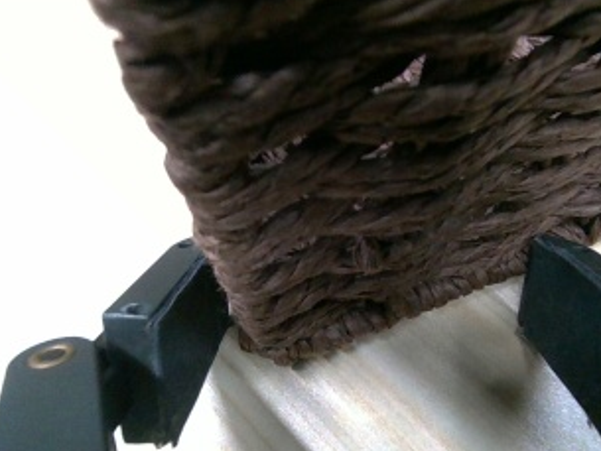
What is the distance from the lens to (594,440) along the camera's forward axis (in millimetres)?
85

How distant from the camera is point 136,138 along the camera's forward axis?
5.41 inches

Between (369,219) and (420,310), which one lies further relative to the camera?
(420,310)

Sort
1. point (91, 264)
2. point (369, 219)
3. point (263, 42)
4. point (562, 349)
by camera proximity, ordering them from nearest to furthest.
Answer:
point (263, 42) < point (369, 219) < point (562, 349) < point (91, 264)

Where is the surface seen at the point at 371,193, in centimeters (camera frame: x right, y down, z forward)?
(0.8, -0.4, 4.8)

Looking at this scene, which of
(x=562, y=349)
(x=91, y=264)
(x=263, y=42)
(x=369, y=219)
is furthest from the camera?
(x=91, y=264)

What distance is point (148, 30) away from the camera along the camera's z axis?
0.025m

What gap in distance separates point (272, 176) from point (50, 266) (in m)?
0.101

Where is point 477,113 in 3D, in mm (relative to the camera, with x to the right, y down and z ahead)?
(17, -11, 40)

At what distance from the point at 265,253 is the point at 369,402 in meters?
0.060

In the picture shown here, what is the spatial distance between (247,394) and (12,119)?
0.120 m

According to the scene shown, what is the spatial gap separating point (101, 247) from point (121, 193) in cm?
1.7

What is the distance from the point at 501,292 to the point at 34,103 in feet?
0.508

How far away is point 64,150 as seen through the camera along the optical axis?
5.40 inches

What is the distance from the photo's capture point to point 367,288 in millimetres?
71

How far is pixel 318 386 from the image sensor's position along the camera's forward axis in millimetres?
97

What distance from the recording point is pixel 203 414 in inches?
3.78

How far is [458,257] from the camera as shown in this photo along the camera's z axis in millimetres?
77

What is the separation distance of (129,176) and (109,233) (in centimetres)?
1.9

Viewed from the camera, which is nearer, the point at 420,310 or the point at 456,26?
the point at 456,26

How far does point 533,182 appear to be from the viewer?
6.3 cm

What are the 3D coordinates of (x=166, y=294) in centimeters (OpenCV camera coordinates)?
(-2.1, 1.1, 6.8)
